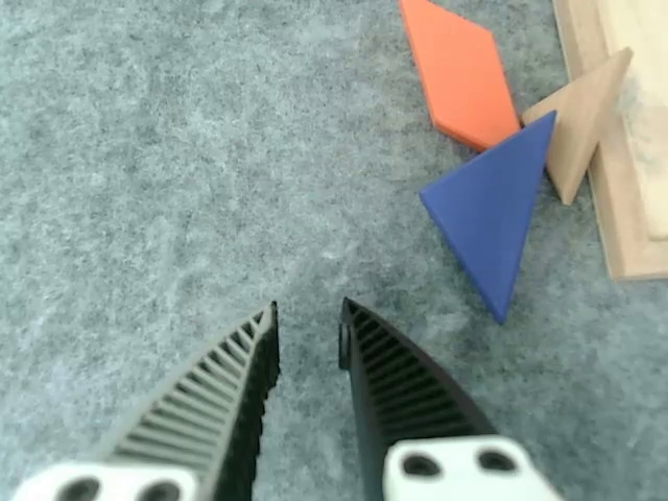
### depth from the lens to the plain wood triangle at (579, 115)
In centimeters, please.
Approx. 14.6 centimeters

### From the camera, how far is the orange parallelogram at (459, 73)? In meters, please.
Approx. 0.156 meters

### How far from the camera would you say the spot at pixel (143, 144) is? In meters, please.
Approx. 0.167 meters

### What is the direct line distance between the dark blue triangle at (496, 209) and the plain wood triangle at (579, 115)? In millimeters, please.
Approx. 40 millimeters

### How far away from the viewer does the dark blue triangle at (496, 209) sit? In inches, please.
Approx. 5.6 inches

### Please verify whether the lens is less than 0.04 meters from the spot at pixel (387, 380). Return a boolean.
False

